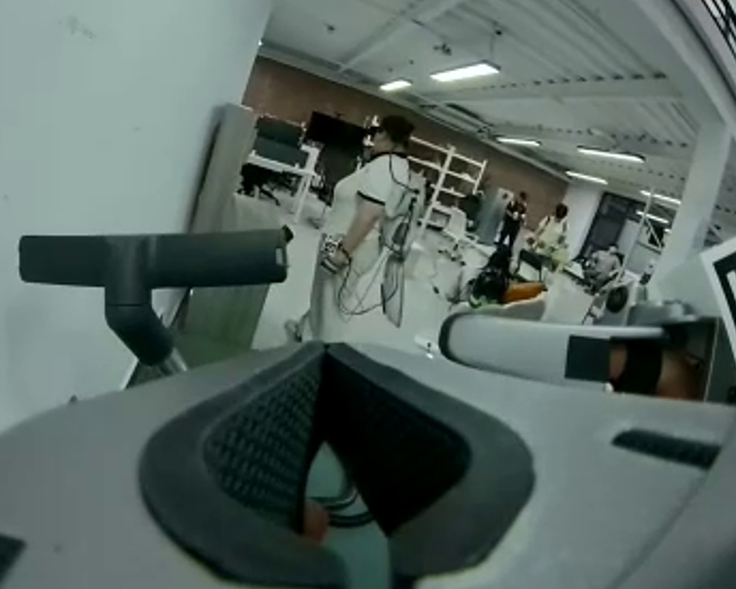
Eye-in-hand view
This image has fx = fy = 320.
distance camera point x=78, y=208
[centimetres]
about 35.7 centimetres
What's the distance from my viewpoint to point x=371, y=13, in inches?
about 95.5 inches
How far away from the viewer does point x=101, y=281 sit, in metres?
about 0.220 metres
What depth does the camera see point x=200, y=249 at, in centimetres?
about 23.7 centimetres
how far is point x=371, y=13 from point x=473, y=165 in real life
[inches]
about 99.0 inches
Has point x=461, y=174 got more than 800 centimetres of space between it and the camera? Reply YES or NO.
NO
